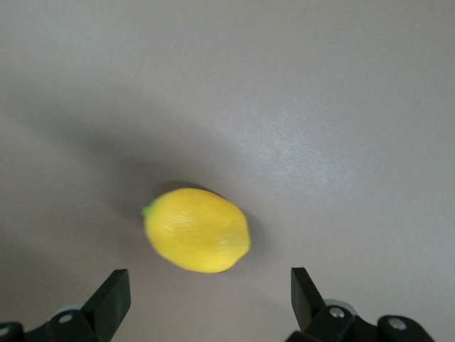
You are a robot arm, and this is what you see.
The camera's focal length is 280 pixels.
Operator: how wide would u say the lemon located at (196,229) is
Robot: 8.2 cm.
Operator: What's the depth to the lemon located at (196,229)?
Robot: 20.4 cm.
